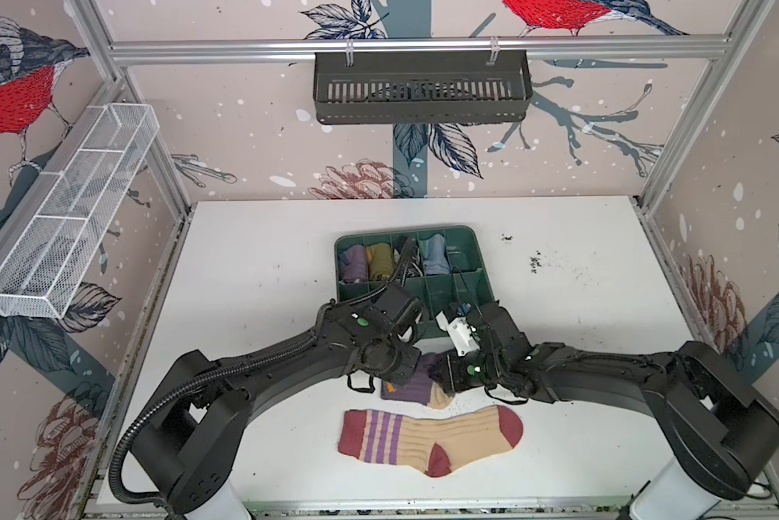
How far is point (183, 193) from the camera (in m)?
1.229
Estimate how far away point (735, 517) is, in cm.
66.3
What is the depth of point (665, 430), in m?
0.484
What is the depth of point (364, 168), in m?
1.202
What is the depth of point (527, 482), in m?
0.826
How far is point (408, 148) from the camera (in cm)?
115.7
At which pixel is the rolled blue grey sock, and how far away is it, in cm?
(436, 262), 102.1 cm
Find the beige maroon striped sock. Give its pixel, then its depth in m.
(435, 445), 0.841 m
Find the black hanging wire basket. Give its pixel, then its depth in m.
(404, 91), 1.074 m
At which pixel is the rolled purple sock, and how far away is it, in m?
(357, 261), 1.023 m
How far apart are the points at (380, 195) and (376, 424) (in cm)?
58.8
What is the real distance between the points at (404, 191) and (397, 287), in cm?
57.9
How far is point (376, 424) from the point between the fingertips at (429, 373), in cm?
13.0
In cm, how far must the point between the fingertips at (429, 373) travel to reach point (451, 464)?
15.7
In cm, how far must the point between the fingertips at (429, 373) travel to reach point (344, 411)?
16.8
